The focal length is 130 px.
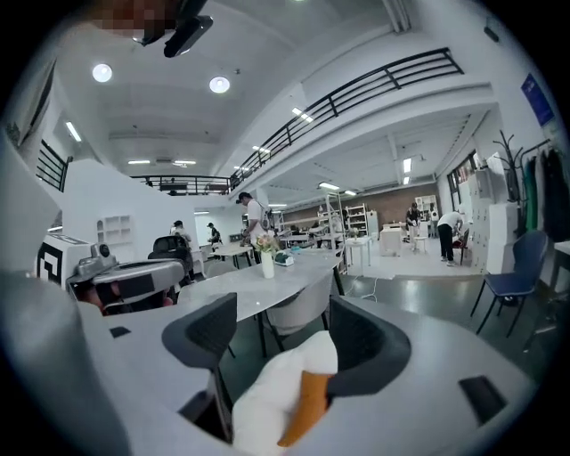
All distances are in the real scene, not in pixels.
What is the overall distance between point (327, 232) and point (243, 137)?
180.35 inches

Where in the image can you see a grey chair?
(299, 307)

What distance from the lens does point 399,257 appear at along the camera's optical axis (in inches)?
126.33

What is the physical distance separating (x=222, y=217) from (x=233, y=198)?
5.385ft

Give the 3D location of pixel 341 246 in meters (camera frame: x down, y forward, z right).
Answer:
(0.372, 2.958, 1.359)

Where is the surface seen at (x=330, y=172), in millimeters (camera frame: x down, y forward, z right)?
(-1747, 3756, 1451)

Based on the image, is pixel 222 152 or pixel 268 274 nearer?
pixel 268 274

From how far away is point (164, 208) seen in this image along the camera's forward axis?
282.5cm

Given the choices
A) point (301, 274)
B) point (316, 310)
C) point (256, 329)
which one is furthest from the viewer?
point (256, 329)

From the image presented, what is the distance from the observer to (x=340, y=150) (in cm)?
217.3

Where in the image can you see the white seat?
(271,395)

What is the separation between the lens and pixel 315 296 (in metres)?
0.62

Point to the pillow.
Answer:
[301, 412]

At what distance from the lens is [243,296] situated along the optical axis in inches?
26.16

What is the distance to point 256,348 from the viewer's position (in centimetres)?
107.4

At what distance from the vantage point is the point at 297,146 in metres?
2.50

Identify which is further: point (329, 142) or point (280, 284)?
point (329, 142)

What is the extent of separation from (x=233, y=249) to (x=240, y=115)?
4.96 m

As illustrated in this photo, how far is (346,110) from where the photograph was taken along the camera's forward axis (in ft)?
6.19

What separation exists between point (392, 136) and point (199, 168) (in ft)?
31.03
